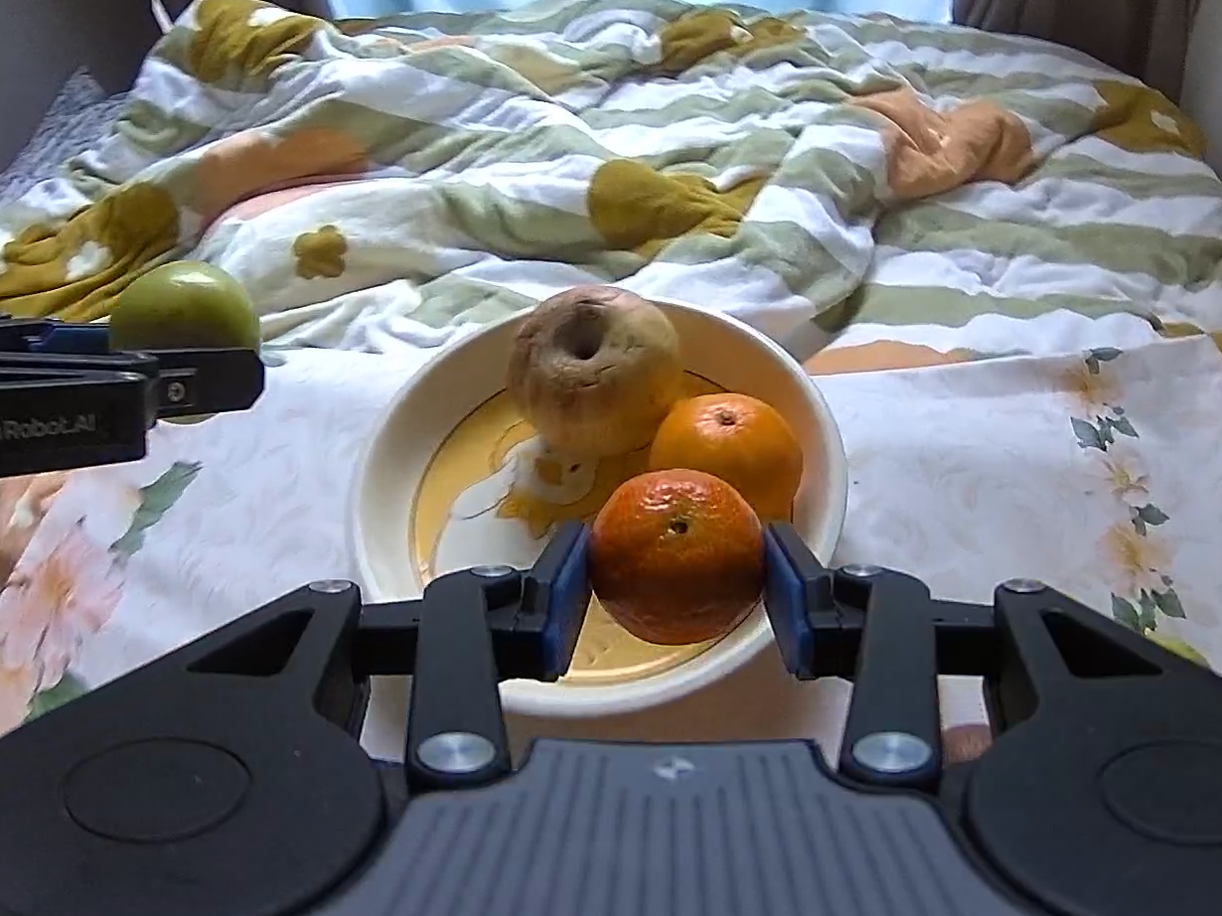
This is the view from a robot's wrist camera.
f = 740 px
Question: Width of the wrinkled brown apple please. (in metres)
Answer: 0.068 metres.

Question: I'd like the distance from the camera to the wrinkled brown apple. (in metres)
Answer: 0.283 metres.

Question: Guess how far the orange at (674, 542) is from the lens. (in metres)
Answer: 0.126 metres.

